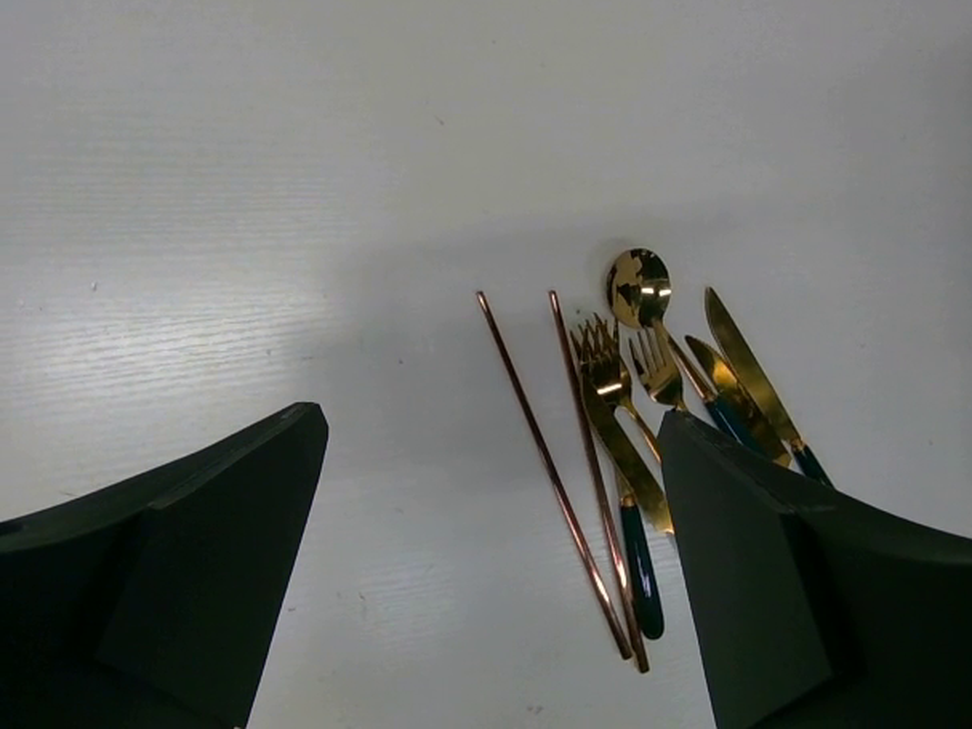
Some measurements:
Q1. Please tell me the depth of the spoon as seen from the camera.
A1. 337 mm

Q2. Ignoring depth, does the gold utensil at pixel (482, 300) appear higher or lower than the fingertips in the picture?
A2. higher

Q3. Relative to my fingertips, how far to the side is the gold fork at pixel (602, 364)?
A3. right: 55 mm

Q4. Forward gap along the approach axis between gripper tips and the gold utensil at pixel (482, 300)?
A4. 151 mm

